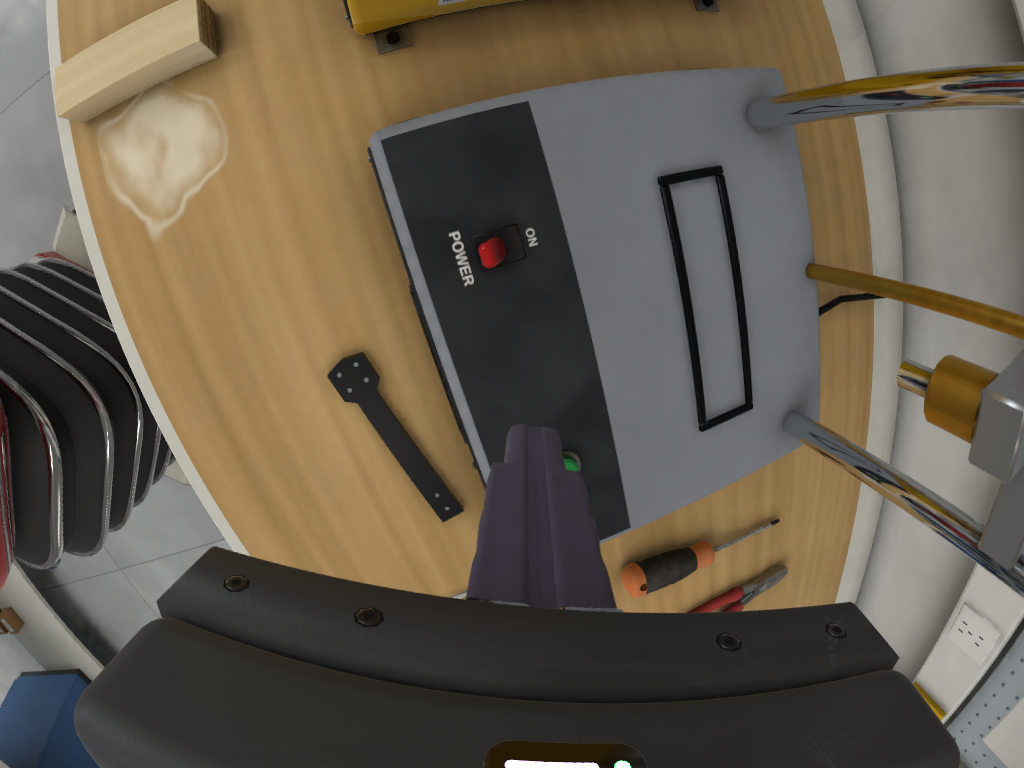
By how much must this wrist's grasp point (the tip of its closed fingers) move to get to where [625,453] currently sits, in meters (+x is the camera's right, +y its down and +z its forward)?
(0.066, 0.016, 0.097)

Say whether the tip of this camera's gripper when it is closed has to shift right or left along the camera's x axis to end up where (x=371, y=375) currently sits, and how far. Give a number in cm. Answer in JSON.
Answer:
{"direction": "left", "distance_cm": 10.5}

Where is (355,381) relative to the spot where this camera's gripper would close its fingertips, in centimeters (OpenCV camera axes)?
(-11.6, -3.1, 10.7)

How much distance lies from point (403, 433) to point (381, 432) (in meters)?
0.016

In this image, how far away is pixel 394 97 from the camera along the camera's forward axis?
10.34 inches

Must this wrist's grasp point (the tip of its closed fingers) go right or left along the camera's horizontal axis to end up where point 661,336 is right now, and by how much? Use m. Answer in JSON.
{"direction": "right", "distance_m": 0.084}

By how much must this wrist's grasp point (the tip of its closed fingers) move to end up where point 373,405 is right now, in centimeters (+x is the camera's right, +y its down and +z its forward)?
(-10.5, -1.5, 11.6)

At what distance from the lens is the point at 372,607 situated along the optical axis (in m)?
0.067

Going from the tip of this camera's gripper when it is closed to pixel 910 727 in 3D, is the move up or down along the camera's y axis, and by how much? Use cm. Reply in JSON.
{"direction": "down", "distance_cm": 2.1}

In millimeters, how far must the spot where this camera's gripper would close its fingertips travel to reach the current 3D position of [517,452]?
37

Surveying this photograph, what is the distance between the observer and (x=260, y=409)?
1.015ft

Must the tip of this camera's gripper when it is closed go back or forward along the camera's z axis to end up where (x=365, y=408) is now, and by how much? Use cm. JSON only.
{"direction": "forward", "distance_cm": 11.5}

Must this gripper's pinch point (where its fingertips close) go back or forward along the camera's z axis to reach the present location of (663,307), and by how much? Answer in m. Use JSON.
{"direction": "forward", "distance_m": 0.069}

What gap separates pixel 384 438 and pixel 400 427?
0.048 feet

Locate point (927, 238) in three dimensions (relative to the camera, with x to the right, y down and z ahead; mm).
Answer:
(453, -159, 358)

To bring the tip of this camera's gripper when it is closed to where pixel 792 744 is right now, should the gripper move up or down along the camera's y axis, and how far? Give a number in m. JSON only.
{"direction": "down", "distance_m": 0.018}

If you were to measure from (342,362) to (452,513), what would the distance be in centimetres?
14.7

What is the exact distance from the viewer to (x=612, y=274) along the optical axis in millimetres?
261

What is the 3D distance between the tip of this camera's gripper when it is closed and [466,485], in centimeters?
17.2

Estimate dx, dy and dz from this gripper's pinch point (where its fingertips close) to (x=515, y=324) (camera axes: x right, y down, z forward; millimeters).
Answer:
(-6, -62, 52)
